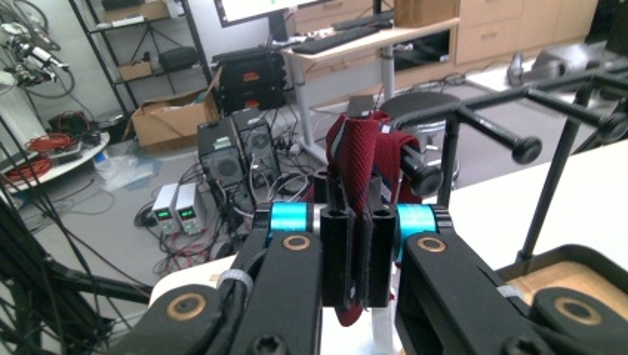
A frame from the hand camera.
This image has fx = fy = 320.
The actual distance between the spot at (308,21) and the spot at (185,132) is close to 3.7ft.
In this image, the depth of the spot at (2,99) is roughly 6.5ft.
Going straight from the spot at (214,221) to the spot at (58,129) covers 5.8ft.
